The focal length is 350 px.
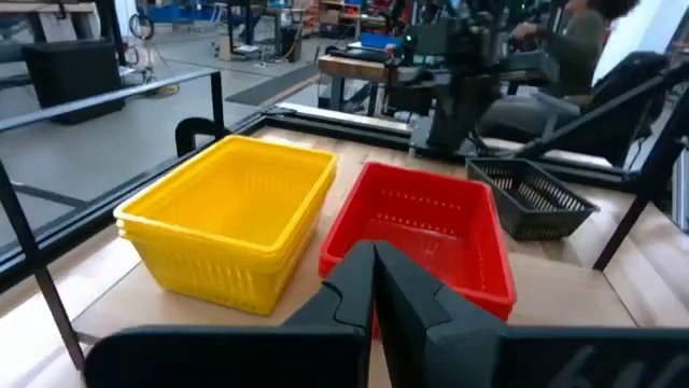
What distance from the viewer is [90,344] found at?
0.234m

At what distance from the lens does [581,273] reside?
0.336 metres

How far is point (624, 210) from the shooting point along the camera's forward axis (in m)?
0.563

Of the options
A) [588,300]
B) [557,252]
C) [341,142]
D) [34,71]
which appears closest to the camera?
[588,300]

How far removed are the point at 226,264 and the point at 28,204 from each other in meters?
2.294

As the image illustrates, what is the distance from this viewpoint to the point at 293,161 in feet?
1.118

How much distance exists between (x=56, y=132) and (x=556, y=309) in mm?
3427

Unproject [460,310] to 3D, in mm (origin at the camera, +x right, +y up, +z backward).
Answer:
(20, -21, -63)

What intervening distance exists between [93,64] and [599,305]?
3619mm

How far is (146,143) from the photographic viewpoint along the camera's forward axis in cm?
261.9

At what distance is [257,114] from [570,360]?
30.09 inches

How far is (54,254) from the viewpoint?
341mm

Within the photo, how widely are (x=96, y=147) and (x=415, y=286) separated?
306.2 centimetres

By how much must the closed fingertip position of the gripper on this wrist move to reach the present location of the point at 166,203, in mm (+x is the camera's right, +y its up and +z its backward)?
(-148, 14, -155)

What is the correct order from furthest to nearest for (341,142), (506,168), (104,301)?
1. (341,142)
2. (506,168)
3. (104,301)

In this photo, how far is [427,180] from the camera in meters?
0.329

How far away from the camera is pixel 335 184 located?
0.545 metres

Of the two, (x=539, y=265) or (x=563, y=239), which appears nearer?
(x=539, y=265)

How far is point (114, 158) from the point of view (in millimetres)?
2364

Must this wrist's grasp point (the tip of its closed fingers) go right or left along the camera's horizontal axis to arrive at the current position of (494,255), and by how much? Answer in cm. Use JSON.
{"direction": "right", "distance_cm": 9.5}

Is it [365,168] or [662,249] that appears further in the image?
[662,249]

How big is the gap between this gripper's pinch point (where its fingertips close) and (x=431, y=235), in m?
0.248

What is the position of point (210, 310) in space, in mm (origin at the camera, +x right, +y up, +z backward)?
(-100, -83, -254)

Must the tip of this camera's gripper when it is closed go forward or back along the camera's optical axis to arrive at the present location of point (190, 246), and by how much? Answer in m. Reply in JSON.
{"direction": "forward", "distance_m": 0.109}

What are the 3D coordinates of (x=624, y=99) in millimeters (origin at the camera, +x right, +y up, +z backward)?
(452, 158, -561)

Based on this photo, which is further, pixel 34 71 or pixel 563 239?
pixel 34 71

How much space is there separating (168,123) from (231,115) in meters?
0.548
